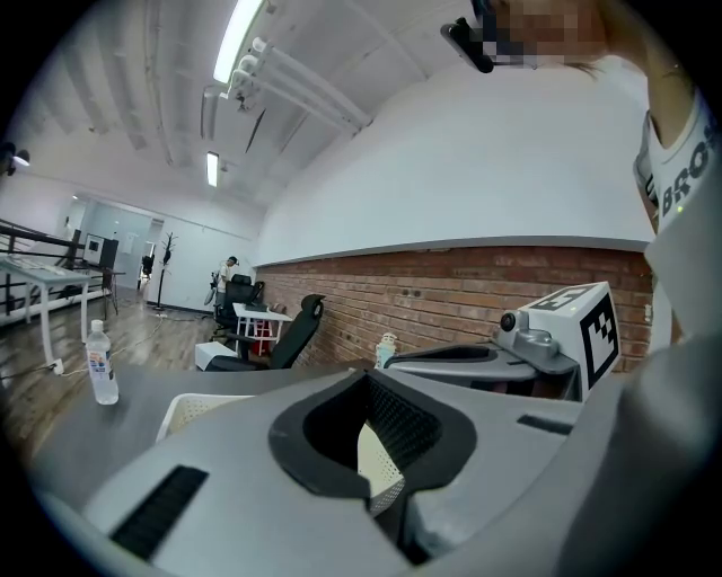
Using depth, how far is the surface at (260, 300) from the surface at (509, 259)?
3.73 metres
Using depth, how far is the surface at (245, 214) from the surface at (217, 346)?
3.75 metres
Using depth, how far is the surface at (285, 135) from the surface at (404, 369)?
3.10 metres
